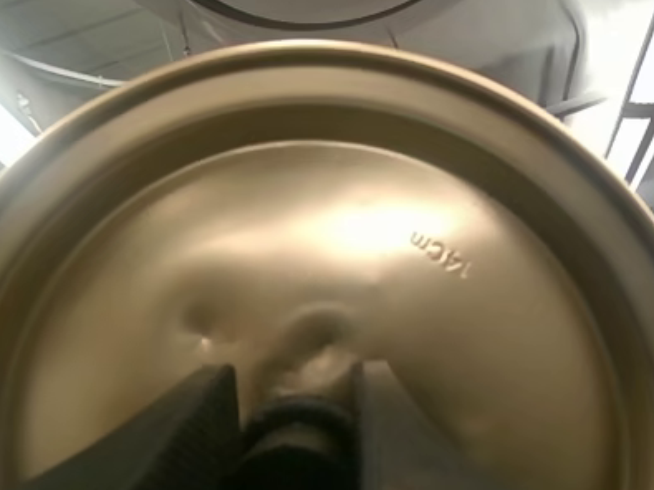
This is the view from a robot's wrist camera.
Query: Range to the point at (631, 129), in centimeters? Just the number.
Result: 222.5
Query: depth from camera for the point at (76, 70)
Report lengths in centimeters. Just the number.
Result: 237.1
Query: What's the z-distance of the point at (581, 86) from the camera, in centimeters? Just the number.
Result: 217.0
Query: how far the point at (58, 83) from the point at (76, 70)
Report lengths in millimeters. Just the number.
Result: 86
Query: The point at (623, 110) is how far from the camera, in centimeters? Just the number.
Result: 212.6
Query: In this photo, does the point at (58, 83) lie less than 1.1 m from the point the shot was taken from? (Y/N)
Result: N
